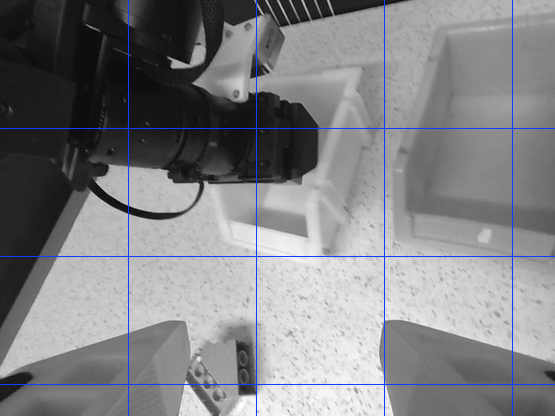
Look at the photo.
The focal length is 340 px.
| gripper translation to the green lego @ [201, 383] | 0.078 m to the left; 0.226 m down; 0.154 m forward |
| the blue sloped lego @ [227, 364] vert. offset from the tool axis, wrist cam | 0.185 m down |
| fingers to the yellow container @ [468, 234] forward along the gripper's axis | 0.145 m |
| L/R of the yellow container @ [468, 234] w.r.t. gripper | Right |
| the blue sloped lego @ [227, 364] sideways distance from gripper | 0.048 m to the left |
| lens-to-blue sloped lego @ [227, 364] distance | 0.303 m |
